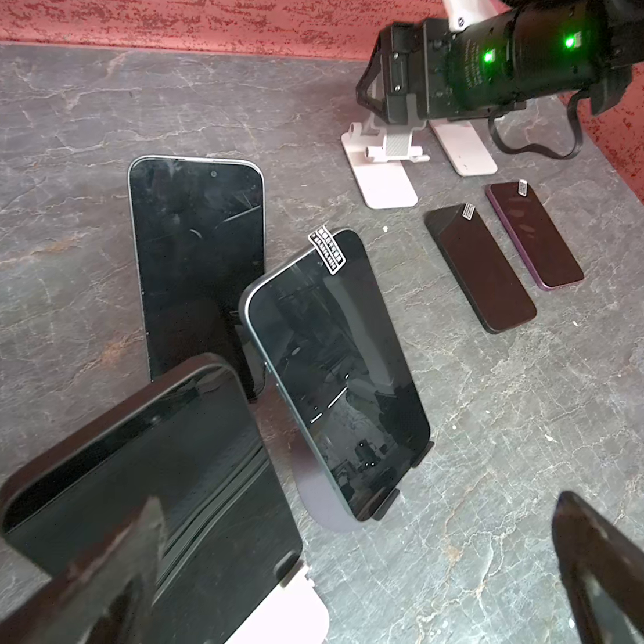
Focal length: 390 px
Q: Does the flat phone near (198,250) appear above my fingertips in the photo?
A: Yes.
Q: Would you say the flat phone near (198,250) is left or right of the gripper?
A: Left.
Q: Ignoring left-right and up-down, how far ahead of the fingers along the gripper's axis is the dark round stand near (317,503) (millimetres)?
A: 126 mm.
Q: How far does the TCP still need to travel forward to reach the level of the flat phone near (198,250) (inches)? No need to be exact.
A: 6 in.
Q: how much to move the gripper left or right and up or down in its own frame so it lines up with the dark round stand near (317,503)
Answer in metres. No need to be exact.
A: Left 0.03 m; down 0.16 m.
